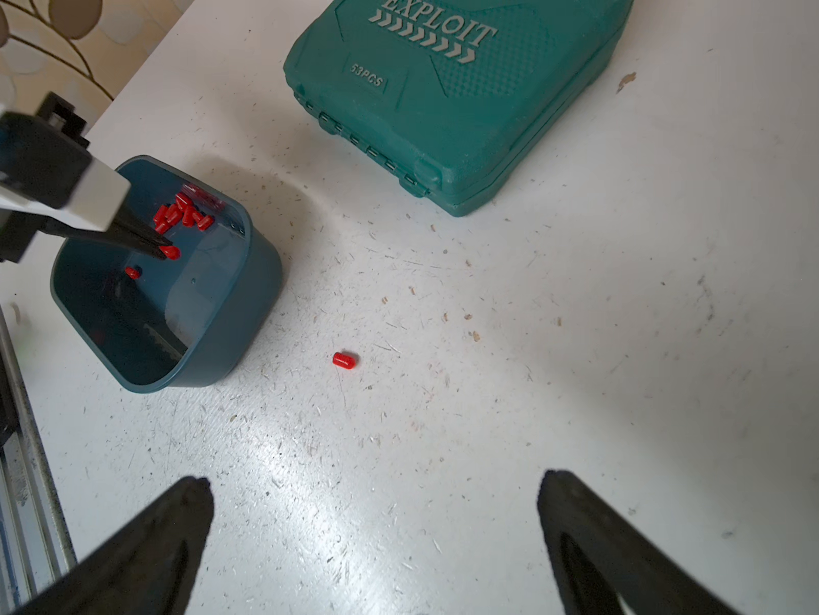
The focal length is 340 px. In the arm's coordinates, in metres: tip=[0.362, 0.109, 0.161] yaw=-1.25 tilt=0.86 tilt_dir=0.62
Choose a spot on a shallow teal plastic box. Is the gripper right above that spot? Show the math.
Shallow teal plastic box: at (167, 327)
Spot straight below the gripper: (443, 463)
Error right in the picture ≈ -0.278 m
Error up in the picture ≈ 0.115 m
Picture right, in the arm's axes = (cos(yaw), sin(yaw)) = (cos(-1.25), sin(-1.25)) = (0.315, -0.949)
Picture up, in the arm's axes = (-sin(yaw), cos(yaw)) = (0.949, 0.315)
Move = error right * picture right + error up * picture up = -0.278 * (0.315, -0.949) + 0.115 * (0.949, 0.315) = (0.022, 0.300) m
Target = tip + move = (0.362, 0.109) + (0.022, 0.300) = (0.384, 0.409) m
Length of the move = sqrt(0.022^2 + 0.300^2) = 0.301 m
Lined up (within 0.02 m)? 0.301 >= 0.02, so no
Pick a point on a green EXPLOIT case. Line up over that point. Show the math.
Green EXPLOIT case: at (443, 84)
Spot straight below the gripper: (443, 463)
Error right in the picture ≈ 0.024 m
Error up in the picture ≈ 0.248 m
Picture right, in the arm's axes = (cos(yaw), sin(yaw)) = (cos(-1.25), sin(-1.25)) = (0.315, -0.949)
Picture up, in the arm's axes = (-sin(yaw), cos(yaw)) = (0.949, 0.315)
Move = error right * picture right + error up * picture up = 0.024 * (0.315, -0.949) + 0.248 * (0.949, 0.315) = (0.243, 0.055) m
Target = tip + move = (0.362, 0.109) + (0.243, 0.055) = (0.605, 0.164) m
Length of the move = sqrt(0.243^2 + 0.055^2) = 0.249 m
Lined up before moving (within 0.02 m)? 0.249 >= 0.02, so no
